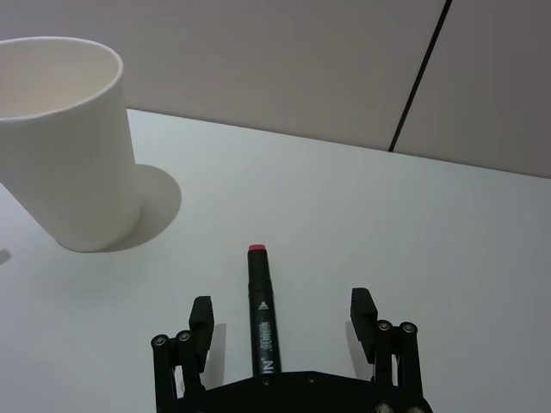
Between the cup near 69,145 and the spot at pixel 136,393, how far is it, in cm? Around 13.7 centimetres.
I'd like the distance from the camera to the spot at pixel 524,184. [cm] Estimated at 31.1 centimetres.
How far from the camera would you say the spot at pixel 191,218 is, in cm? That's 26.6 centimetres.
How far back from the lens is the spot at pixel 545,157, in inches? 12.3 inches.
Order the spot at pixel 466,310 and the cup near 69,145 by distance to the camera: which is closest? That would be the cup near 69,145.
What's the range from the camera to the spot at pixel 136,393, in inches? Around 7.3 inches.
